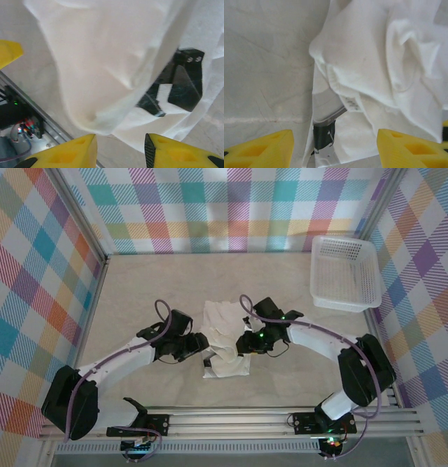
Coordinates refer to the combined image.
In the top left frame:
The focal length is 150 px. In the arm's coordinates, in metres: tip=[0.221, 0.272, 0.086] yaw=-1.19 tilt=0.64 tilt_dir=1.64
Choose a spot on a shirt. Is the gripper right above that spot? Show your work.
Shirt: at (113, 62)
Going straight down, the gripper lands at: (150, 114)
Error right in the picture ≈ -0.058 m
Error up in the picture ≈ 0.038 m
Picture right, in the arm's axes = (cos(yaw), sin(yaw)) = (cos(-1.19), sin(-1.19)) = (0.372, -0.928)
Picture up, in the arm's axes = (-sin(yaw), cos(yaw)) = (0.928, 0.372)
Move = error right × picture right + error up × picture up = -0.058 × (0.372, -0.928) + 0.038 × (0.928, 0.372) = (0.014, 0.068) m
Target = tip + move = (0.221, 0.272) + (0.014, 0.068) = (0.235, 0.340) m
Length of the move = √(0.014² + 0.068²) = 0.069 m
Lined up (within 0.02 m)? 0.069 ≥ 0.02, so no
